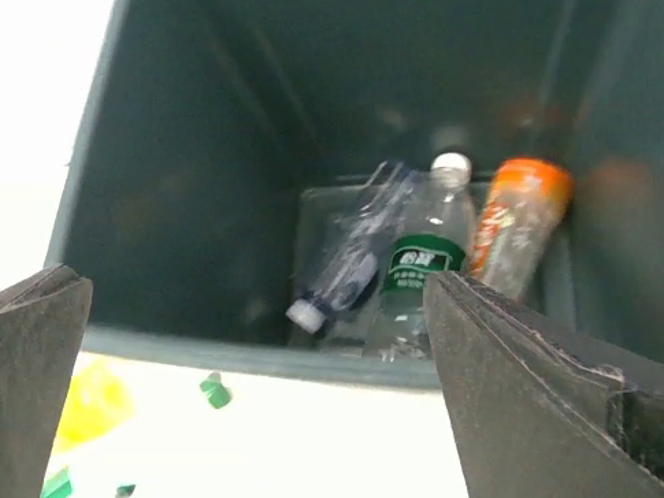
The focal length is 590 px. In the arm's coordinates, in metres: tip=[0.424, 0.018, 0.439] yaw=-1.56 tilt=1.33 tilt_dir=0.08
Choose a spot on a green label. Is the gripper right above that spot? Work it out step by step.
Green label: at (427, 255)
Where the gripper would land: (402, 423)
Offset right in the image ≈ 0.040 m
Offset up in the image ≈ 0.130 m
Image right, in the arm's axes = (cos(yaw), sin(yaw)) = (cos(-1.56), sin(-1.56)) = (0.011, -1.000)
Image up, in the arm's axes = (-sin(yaw), cos(yaw)) = (1.000, 0.011)
Move = offset right · image right + offset up · image up = 0.040 · (0.011, -1.000) + 0.130 · (1.000, 0.011) = (0.130, -0.039) m
New position = tip + move = (0.424, 0.018) + (0.130, -0.039) = (0.554, -0.021) m
Length of the move = √(0.130² + (-0.039)²) = 0.136 m
Lined up (within 0.02 m)? 0.136 ≥ 0.02, so no
